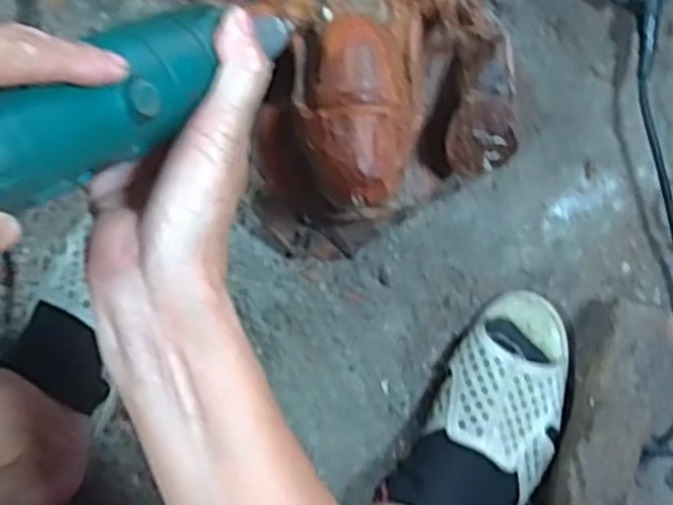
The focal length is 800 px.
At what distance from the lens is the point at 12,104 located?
0.909 ft

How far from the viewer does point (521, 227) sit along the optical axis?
1.956ft

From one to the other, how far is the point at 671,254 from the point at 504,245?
12.5 centimetres

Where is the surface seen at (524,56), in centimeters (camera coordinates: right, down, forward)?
(14.0, -14.5, 57.6)

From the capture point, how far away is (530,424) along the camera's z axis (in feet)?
1.836

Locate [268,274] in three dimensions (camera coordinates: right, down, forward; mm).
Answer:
(-48, 15, 603)

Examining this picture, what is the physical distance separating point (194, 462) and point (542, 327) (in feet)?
1.048

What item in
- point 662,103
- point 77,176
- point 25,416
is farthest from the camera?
point 662,103

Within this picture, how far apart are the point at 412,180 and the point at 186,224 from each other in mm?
208

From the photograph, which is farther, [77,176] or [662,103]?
[662,103]

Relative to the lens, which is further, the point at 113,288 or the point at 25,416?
the point at 25,416

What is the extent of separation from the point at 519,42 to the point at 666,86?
118mm

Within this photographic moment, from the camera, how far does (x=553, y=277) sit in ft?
1.953

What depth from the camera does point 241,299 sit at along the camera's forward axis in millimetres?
604

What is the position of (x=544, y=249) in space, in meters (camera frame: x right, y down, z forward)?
(0.157, -0.002, 0.595)

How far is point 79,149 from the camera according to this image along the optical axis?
0.303m

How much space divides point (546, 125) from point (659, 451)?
0.255m

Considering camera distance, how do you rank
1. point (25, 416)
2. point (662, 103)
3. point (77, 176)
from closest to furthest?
1. point (77, 176)
2. point (25, 416)
3. point (662, 103)

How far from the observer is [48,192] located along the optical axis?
301 mm

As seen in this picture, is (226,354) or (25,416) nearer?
(226,354)

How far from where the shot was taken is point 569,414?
0.574 m

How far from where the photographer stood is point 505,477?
556 mm

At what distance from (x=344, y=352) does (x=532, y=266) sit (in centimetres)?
15.4
